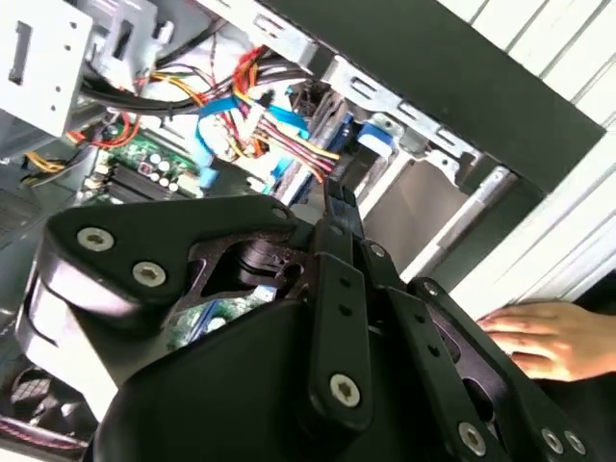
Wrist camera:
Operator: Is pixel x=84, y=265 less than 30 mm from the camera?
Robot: No.
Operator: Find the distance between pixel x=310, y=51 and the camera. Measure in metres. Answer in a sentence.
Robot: Relative to the camera, pixel x=310, y=51 sits at a depth of 0.161 m.
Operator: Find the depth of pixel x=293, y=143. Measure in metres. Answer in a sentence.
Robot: From the lens, pixel x=293, y=143 is about 0.192 m away.
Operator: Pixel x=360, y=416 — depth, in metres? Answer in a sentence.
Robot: From where the picture was taken, pixel x=360, y=416 is about 0.062 m away.
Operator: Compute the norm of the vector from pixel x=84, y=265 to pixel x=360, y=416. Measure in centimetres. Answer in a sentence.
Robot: The Euclidean distance from pixel x=84, y=265 to pixel x=360, y=416 measures 5.4 cm.
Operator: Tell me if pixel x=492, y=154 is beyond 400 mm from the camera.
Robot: No.
